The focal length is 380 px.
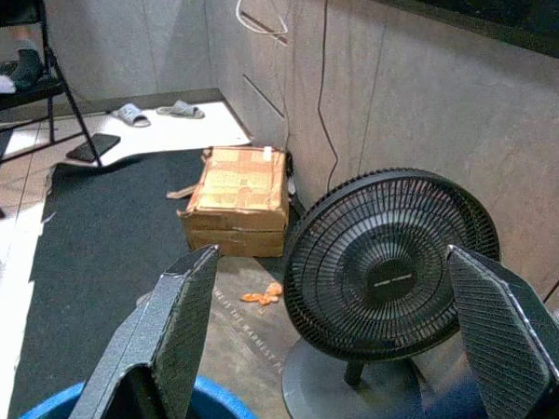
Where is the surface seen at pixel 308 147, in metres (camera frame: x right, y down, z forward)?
(0.090, -0.187, 1.161)

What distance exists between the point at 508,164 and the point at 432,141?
15.0cm

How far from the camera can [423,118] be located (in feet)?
2.20

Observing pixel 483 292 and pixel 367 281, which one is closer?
pixel 483 292

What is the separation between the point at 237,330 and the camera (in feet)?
3.29

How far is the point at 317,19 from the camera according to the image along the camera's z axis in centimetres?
95.0

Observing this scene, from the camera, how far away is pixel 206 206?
1.10 m

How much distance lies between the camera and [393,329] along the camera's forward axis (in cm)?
60.2

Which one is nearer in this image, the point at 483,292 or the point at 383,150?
the point at 483,292

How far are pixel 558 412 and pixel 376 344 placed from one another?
0.58 meters

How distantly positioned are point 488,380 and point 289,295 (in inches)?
19.81

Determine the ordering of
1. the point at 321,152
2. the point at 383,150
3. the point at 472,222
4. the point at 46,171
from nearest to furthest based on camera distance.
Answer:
1. the point at 472,222
2. the point at 383,150
3. the point at 321,152
4. the point at 46,171

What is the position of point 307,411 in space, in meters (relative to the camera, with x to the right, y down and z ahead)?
(0.062, 0.437, 0.824)

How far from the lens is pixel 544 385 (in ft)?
0.21

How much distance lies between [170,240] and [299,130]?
550 millimetres

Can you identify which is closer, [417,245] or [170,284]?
[170,284]

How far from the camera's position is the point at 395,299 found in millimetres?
571

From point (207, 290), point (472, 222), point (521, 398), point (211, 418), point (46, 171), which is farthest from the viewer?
point (46, 171)

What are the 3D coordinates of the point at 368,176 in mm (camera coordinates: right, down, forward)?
(122, -45, 523)

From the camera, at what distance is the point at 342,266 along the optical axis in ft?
1.82

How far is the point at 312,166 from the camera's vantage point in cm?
116.6

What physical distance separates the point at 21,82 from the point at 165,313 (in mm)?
1526

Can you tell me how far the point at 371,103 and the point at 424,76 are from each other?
174 millimetres
